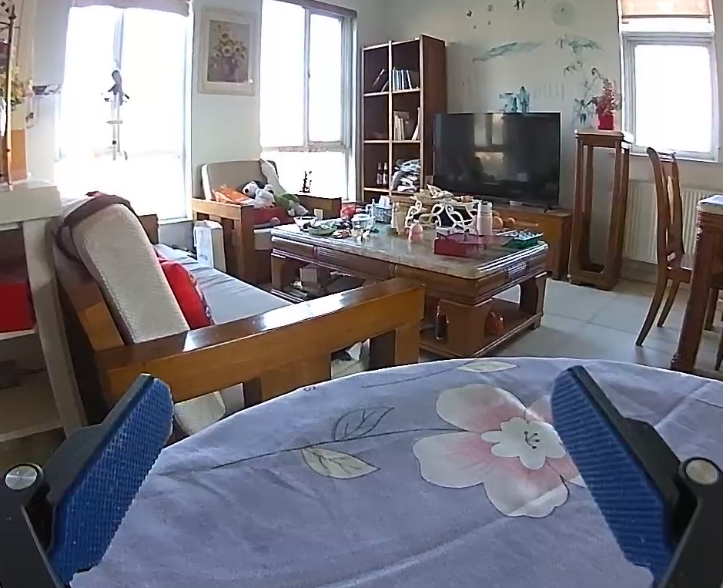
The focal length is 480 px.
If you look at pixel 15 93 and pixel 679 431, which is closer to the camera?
pixel 679 431

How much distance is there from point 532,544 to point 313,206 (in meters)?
3.282

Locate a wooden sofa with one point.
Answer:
[219,316]

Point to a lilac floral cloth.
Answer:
(373, 562)

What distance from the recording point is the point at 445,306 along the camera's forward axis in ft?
6.337

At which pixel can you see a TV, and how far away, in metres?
(496, 162), 3.586 metres

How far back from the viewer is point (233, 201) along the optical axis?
3088mm

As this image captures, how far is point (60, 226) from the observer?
0.773 metres

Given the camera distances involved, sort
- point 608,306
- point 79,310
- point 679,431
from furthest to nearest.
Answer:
point 608,306 > point 79,310 > point 679,431

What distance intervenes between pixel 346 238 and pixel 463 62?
100.18 inches

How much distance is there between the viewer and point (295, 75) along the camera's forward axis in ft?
12.477

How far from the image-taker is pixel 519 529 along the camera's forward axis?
9.32 inches

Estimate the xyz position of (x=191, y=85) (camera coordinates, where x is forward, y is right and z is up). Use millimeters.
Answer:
(3143, -1286, 1538)

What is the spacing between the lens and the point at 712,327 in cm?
208.8

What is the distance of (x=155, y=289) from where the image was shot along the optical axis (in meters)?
0.855

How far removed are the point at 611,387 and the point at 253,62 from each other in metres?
3.804

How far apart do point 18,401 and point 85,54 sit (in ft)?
8.656

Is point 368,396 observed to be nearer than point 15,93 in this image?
Yes

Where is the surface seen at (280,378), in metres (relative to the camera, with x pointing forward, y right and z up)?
(0.978, -0.169, -0.179)

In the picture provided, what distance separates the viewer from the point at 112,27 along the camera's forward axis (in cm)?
260.1

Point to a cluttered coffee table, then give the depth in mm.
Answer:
(426, 254), 2056 mm
